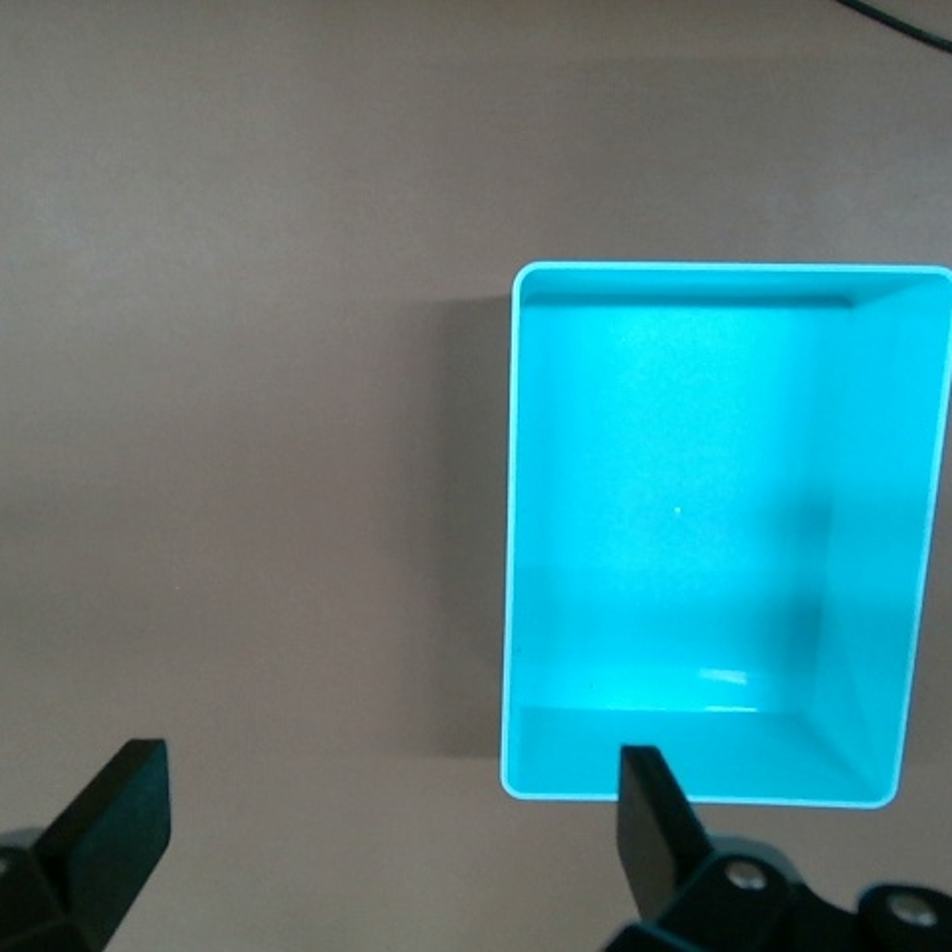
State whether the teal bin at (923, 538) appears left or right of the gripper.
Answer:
Right
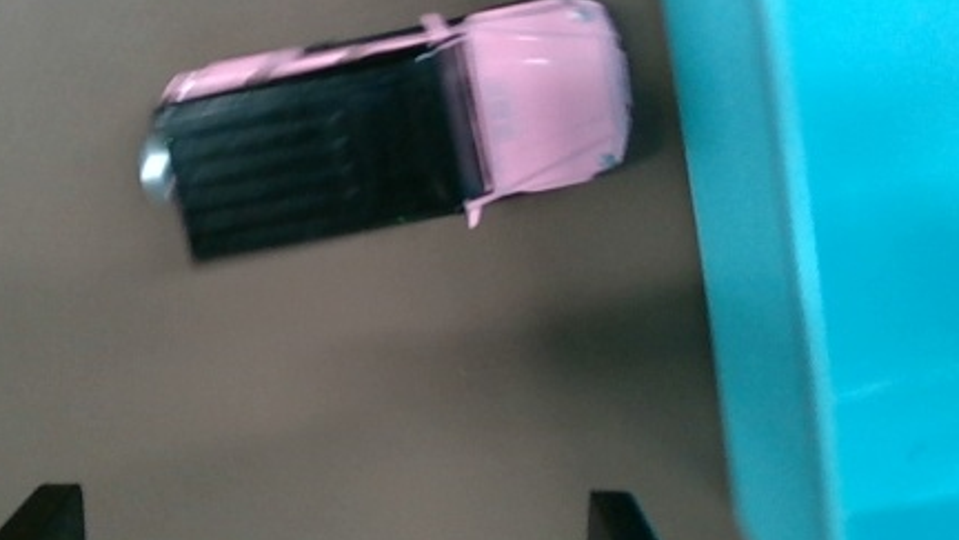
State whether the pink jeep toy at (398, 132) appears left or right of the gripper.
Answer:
Right
